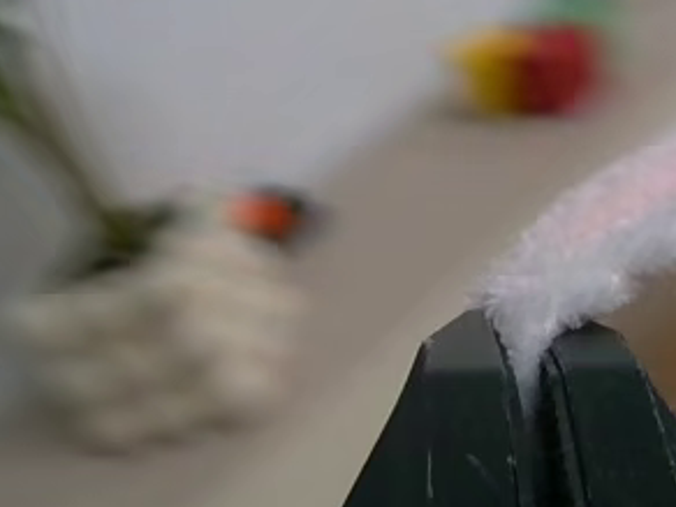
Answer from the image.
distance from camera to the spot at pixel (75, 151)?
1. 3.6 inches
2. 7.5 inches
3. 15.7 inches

3

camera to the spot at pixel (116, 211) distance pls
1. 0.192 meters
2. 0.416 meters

2

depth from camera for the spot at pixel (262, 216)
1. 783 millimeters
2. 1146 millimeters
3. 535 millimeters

3

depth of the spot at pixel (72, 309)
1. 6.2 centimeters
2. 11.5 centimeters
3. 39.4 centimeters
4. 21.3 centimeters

3

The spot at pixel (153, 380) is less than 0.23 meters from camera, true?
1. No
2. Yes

1

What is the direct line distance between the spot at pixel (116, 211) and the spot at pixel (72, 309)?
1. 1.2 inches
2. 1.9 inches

2

